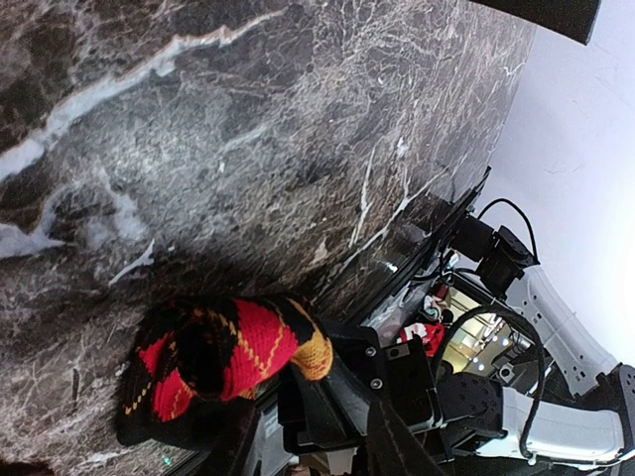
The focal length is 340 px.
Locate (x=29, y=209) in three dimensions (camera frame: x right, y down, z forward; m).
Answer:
(-0.060, -0.006, 0.055)

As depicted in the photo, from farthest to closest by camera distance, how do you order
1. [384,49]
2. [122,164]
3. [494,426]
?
[494,426], [384,49], [122,164]

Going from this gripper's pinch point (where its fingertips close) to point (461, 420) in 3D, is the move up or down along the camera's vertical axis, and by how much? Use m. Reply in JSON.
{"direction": "down", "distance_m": 0.105}

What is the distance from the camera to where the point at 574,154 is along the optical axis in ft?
1.626

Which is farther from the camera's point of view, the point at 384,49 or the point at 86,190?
the point at 384,49

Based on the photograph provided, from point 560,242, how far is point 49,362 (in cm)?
80.1

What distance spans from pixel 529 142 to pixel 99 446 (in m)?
0.736

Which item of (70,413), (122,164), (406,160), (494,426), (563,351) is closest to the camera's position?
(122,164)

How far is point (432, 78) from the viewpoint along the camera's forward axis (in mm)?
177

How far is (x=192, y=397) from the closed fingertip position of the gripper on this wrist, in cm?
6.1

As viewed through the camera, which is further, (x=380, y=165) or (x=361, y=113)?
(x=380, y=165)

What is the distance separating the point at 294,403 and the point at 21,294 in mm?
173

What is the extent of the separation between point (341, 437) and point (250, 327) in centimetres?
11.6

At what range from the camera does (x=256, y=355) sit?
0.321ft

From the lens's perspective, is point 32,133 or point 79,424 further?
point 79,424

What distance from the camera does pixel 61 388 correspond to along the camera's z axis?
83 millimetres

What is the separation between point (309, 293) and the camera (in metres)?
0.201

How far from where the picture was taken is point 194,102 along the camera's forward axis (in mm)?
77

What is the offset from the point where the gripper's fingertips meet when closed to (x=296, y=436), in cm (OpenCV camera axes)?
(-1.1, 7.2, 10.0)

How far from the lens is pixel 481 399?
26.2 cm

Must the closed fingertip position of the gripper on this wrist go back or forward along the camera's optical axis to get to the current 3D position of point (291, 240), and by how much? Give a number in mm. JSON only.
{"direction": "forward", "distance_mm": 58}

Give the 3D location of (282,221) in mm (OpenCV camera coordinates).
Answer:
(-11, -7, 137)

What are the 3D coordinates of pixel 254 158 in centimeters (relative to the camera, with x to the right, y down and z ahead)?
(-1.7, -2.6, 10.5)

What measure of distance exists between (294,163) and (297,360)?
2.94 inches

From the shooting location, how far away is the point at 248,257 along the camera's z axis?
0.131 metres

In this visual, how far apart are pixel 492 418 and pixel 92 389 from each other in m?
0.309

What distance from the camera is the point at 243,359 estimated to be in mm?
94
